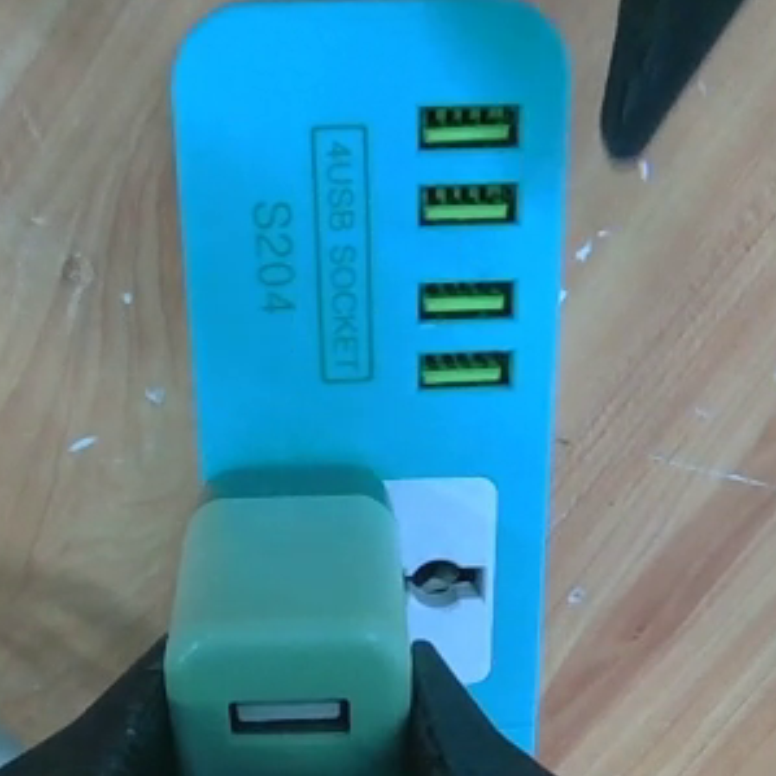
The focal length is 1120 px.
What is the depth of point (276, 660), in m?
0.115
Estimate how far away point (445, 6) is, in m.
0.131
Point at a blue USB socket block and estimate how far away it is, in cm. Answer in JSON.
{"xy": [372, 107], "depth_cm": 13.5}
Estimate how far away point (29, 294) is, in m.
0.170
